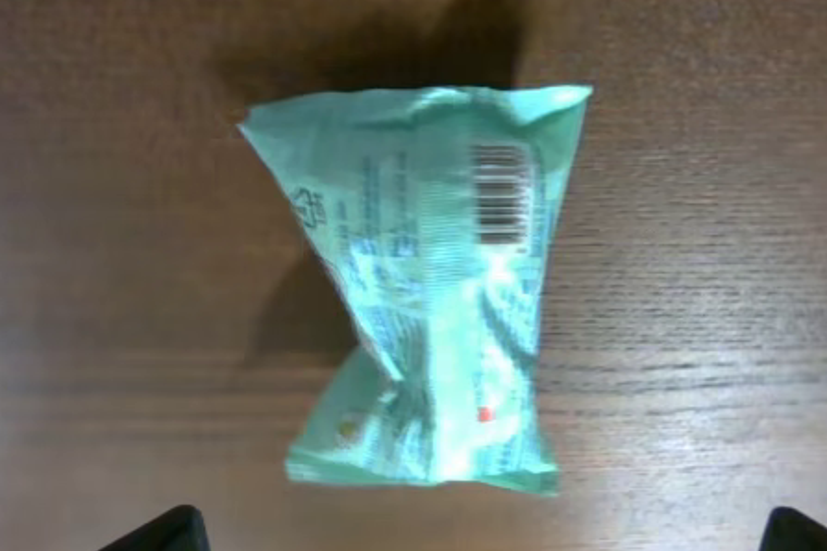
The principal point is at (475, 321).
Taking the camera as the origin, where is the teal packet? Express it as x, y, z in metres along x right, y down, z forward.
(-0.011, -0.031, 0.124)
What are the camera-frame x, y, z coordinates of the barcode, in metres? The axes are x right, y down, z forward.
(0.005, -0.034, 0.126)
